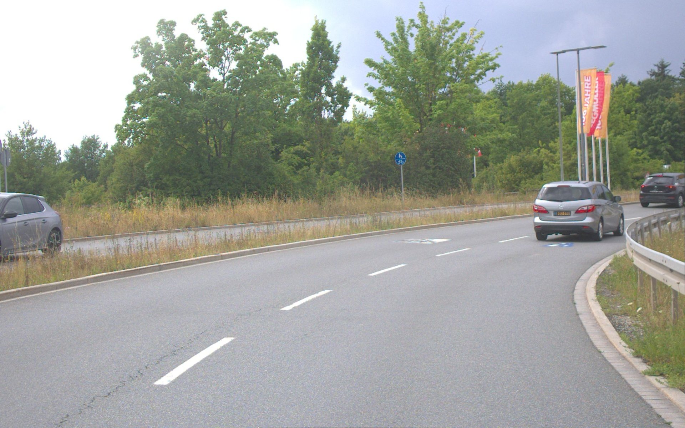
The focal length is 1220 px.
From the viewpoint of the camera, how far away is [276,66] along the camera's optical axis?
5184cm

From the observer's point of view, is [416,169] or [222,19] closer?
[222,19]

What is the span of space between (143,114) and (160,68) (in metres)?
2.20

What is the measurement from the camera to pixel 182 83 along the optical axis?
50.3 meters

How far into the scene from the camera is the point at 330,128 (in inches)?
1936

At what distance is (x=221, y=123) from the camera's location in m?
53.2

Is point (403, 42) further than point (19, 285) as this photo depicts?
Yes

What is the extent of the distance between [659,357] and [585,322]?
3.81 m

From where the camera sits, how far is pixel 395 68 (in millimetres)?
63948

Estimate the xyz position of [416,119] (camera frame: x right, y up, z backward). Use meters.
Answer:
(3.89, 4.58, -62.48)

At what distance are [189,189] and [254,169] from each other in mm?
3117

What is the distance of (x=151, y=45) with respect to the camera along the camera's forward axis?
5398 centimetres

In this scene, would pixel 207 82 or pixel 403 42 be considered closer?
pixel 207 82

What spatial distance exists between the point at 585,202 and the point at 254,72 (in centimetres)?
2303

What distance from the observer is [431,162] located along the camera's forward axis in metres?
61.8

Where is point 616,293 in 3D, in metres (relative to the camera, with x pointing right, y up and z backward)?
(4.09, -1.23, -18.10)

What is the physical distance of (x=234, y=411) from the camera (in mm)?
8559

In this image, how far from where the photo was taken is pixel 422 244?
30766mm

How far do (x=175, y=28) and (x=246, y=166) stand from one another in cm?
686

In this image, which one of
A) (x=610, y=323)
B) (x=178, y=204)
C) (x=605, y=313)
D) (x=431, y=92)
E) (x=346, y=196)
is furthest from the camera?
(x=431, y=92)

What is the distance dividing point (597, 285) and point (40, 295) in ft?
28.4

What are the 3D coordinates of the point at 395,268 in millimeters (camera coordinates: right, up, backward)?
(1028, -1088, -22966)

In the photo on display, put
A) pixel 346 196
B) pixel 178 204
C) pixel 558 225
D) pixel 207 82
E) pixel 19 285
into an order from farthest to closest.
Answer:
pixel 346 196, pixel 207 82, pixel 178 204, pixel 558 225, pixel 19 285
